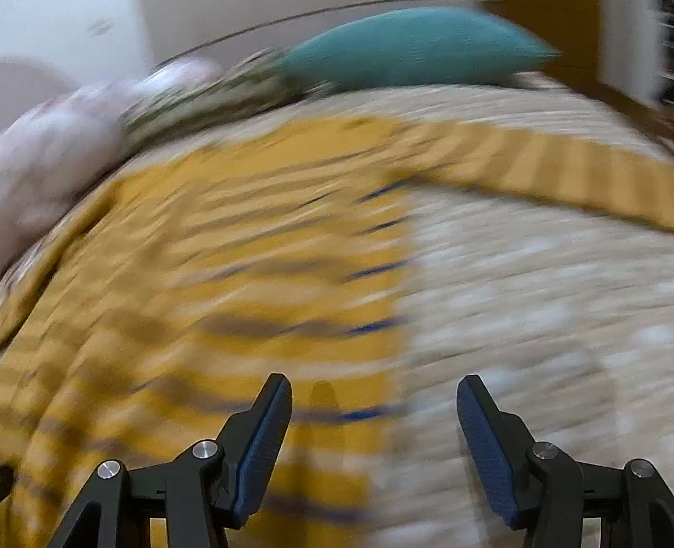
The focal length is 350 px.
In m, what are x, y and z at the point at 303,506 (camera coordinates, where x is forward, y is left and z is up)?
(0.111, 0.015, -0.087)

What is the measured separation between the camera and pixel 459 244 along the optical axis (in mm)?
203

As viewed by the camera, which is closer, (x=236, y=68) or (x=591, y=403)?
(x=591, y=403)

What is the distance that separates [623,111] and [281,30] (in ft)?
8.339

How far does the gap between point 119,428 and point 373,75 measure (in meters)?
0.525

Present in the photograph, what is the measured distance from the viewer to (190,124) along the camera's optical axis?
1.972 feet

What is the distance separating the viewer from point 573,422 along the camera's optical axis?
0.107m

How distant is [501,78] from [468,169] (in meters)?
0.307

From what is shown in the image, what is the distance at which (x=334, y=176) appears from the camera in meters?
0.290

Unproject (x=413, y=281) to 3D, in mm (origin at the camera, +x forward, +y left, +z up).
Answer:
(188, -42, -4)

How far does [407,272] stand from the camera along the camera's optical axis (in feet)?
0.640

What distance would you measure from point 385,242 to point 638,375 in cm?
16.0

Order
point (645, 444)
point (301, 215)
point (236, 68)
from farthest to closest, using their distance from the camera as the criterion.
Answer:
point (236, 68) → point (301, 215) → point (645, 444)

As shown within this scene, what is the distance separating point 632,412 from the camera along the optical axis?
9.8cm

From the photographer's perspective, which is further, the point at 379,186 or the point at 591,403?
the point at 379,186

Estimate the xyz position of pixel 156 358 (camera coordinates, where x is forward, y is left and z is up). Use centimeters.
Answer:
(17.7, 10.4, -4.6)

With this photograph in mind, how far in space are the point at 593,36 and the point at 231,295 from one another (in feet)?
10.640

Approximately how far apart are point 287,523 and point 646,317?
196 mm

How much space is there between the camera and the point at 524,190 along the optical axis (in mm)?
219

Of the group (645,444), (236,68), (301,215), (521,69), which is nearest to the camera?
(645,444)

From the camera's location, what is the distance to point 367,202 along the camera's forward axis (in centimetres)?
24.4

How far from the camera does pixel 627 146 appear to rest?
266mm

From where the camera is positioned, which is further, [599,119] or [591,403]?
[599,119]
